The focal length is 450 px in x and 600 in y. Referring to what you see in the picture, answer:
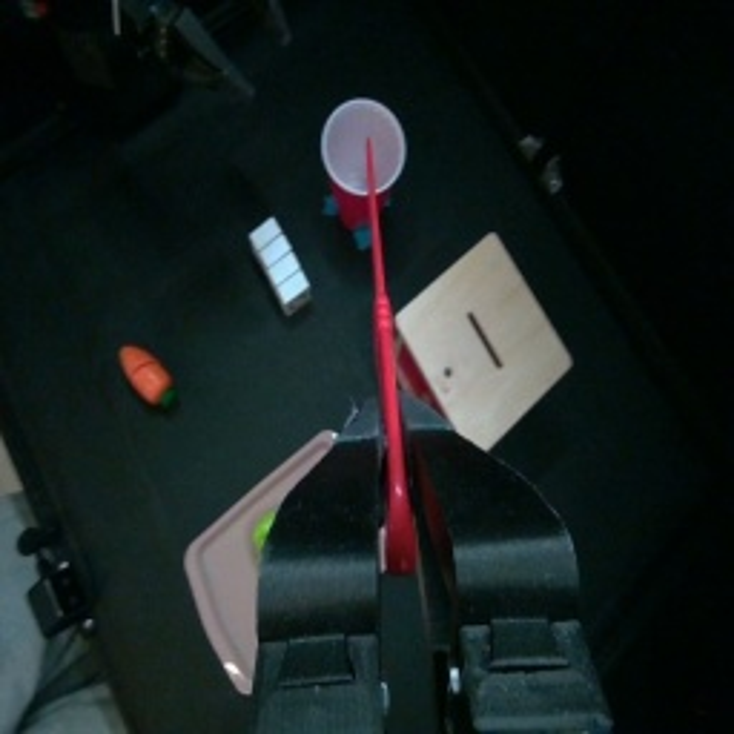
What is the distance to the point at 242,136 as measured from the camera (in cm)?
66.5

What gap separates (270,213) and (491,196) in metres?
0.33

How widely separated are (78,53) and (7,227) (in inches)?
7.92

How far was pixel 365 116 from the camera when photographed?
0.58 metres

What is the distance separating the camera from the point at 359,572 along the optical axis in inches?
2.88

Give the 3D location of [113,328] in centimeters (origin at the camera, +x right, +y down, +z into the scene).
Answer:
(-33.7, -3.6, 59.0)

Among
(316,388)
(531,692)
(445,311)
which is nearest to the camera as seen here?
(531,692)

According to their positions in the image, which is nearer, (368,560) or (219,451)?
(368,560)

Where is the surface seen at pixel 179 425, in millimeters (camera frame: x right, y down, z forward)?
(-243, 59, 574)

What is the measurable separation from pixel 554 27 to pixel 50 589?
0.77 meters

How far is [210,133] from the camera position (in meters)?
0.66

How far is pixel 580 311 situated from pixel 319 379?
38.8cm

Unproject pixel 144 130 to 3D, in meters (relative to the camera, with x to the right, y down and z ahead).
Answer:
(-0.327, -0.256, 0.651)

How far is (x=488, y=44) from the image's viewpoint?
2.206ft

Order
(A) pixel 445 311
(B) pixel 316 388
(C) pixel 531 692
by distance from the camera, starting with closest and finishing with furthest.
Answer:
(C) pixel 531 692, (A) pixel 445 311, (B) pixel 316 388

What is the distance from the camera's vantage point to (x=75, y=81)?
62.8cm

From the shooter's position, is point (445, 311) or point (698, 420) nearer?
point (445, 311)

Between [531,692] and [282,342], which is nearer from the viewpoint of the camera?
[531,692]

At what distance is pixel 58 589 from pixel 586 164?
76.0cm

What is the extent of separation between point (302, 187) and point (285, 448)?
28.6cm

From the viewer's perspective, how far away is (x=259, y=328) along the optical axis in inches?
24.01

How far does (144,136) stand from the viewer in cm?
64.9

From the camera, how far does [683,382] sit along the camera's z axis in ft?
2.03
